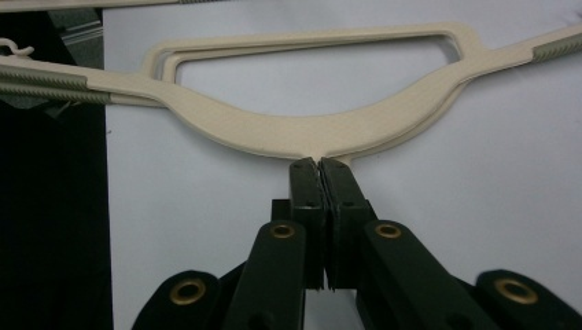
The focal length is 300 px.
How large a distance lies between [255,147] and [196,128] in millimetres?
25

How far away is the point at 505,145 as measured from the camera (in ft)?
0.396

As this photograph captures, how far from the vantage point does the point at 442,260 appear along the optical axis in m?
0.095

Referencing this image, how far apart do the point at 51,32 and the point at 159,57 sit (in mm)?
313

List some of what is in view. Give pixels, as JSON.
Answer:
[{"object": "hanger", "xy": [302, 135]}]

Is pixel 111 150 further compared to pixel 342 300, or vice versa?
pixel 111 150

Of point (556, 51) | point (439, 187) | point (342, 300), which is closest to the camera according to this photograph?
point (342, 300)

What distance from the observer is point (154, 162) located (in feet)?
0.412

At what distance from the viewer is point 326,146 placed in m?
0.108

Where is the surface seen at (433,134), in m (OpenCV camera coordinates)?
(0.058, -0.013, 0.121)

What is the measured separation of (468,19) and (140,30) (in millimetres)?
177

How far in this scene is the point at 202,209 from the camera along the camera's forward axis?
0.115 meters

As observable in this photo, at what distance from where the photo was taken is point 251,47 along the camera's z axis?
0.150 metres

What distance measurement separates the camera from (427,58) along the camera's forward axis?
0.145m

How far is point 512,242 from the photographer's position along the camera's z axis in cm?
10.3

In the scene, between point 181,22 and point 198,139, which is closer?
point 198,139

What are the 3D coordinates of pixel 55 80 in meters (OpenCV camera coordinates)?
(-0.104, -0.037, 0.132)

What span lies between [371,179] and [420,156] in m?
0.025
